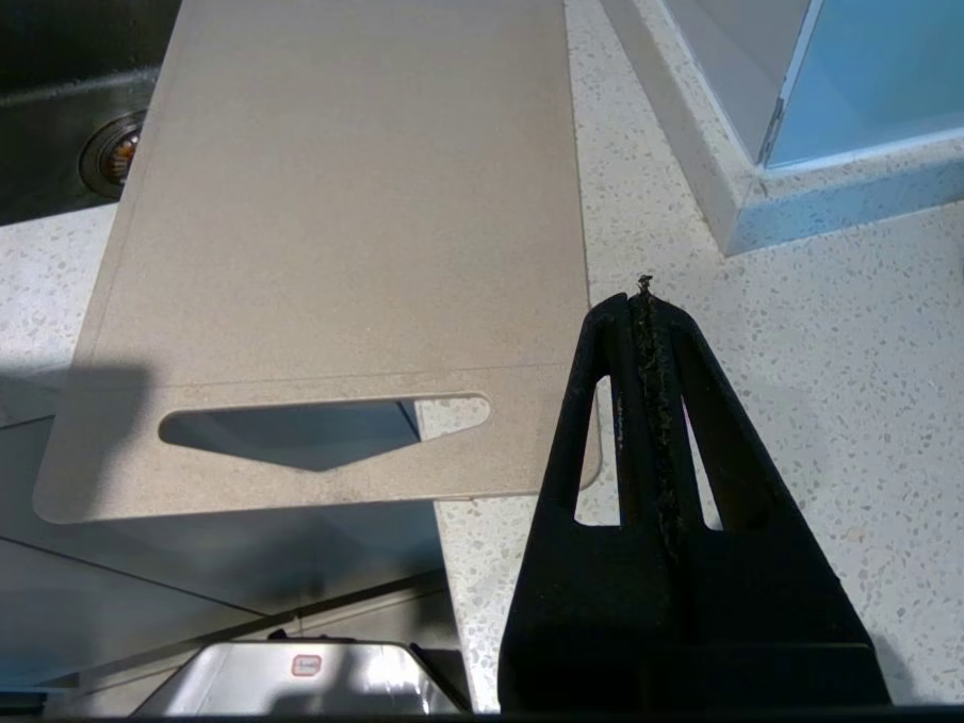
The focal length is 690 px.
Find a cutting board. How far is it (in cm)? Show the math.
Location: (346, 222)
Endpoints: (107, 247), (580, 218)
Span in pixels = √((580 − 107)² + (247 − 218)²) = 474 px
Physical span ≈ 24.1 cm
Depth = focal length × physical span / span in pixels = 690 × 24.1 / 474 = 35.1 cm
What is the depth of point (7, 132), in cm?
68.0
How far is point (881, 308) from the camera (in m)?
0.329
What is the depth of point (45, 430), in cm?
38.0
